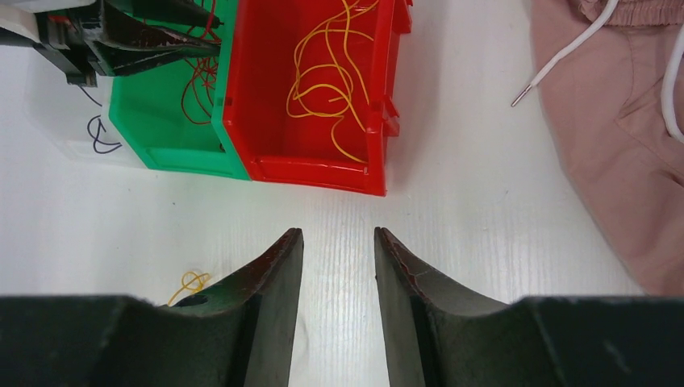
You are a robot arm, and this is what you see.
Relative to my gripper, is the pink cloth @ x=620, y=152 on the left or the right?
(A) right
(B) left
(A) right
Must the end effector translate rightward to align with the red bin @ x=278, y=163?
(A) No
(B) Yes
(A) No
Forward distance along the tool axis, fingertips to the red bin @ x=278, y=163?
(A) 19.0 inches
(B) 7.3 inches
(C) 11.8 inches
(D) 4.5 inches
(D) 4.5 inches
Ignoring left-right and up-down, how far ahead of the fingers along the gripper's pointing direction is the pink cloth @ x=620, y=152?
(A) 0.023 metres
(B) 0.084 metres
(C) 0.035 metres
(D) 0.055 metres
(B) 0.084 metres
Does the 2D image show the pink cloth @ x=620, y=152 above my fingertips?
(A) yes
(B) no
(A) yes
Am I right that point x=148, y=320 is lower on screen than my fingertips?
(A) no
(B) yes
(B) yes
